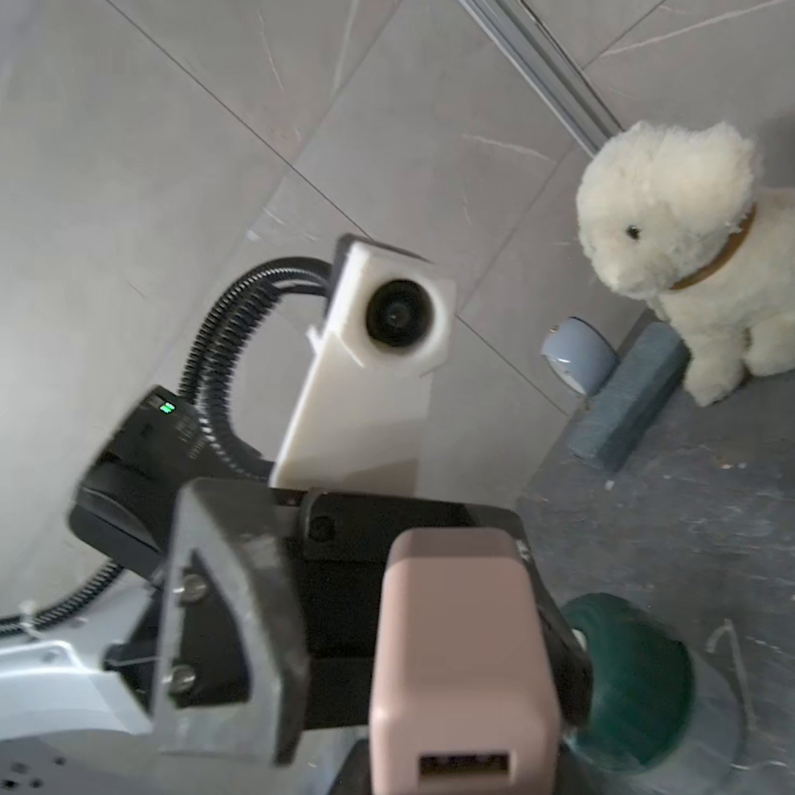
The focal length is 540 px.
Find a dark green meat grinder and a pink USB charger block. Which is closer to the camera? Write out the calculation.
Dark green meat grinder: pixel (633, 682), depth ≈ 28.7 cm
Pink USB charger block: pixel (452, 640), depth ≈ 7.6 cm
Compare the depths: 7.6 < 28.7
Closer to the camera: pink USB charger block
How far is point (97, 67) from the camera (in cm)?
52.9
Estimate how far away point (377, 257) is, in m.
0.15
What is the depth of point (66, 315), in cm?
57.0
